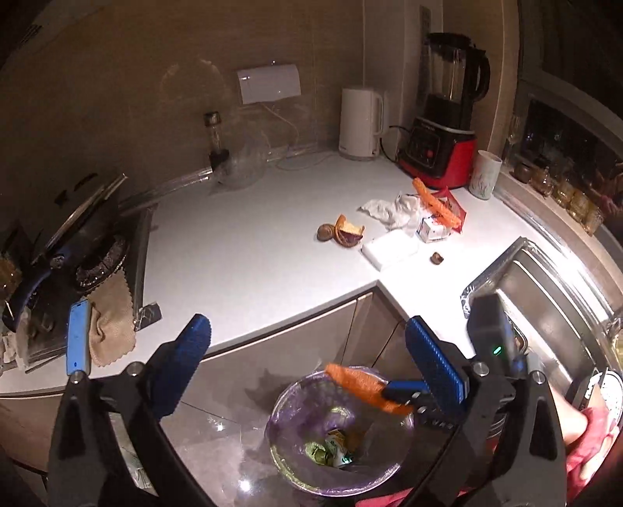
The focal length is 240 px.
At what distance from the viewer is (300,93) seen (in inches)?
24.47

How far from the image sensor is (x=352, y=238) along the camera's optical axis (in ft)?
1.418

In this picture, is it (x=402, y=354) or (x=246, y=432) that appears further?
(x=246, y=432)

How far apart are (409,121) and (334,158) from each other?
0.980 feet

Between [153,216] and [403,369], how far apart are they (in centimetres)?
73.7

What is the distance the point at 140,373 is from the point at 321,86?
0.867 metres

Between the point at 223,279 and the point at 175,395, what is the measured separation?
355mm

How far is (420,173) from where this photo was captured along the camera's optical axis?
62.4cm

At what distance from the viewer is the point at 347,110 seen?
0.662m

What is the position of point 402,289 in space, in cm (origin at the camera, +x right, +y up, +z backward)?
(16.0, -6.0, -38.0)

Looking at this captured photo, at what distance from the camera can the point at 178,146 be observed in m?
0.604

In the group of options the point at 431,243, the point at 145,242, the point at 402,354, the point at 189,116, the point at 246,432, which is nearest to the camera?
the point at 402,354

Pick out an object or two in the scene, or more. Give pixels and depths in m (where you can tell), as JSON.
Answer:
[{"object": "net", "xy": [362, 383]}, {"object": "cloth", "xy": [110, 323], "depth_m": 0.322}, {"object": "bin", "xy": [284, 413], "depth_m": 0.378}, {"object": "white kettle", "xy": [360, 123], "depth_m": 0.665}, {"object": "steel sink", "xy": [545, 296]}, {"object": "small nut shell", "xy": [437, 258], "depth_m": 0.410}]

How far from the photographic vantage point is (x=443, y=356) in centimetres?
7.5

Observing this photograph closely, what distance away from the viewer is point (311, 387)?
0.423 metres

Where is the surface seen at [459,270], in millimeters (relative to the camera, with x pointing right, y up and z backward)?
(296, -33, -399)

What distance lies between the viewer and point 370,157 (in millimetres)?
745

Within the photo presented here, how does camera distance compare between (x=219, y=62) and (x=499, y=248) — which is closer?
(x=499, y=248)
